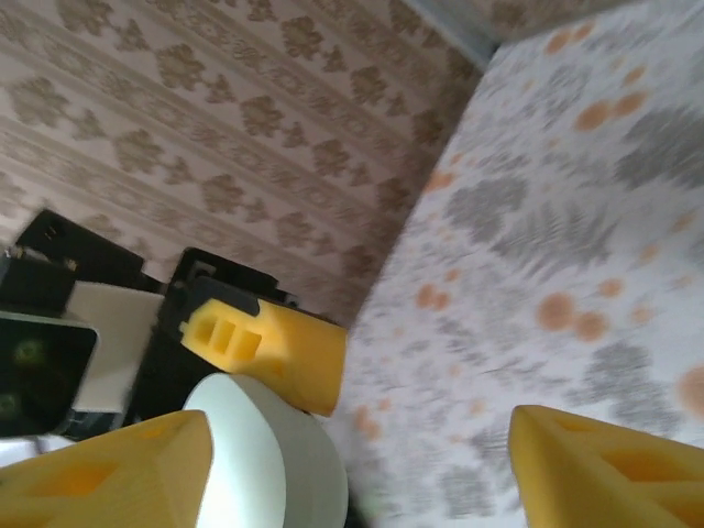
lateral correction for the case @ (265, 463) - 2 cm left
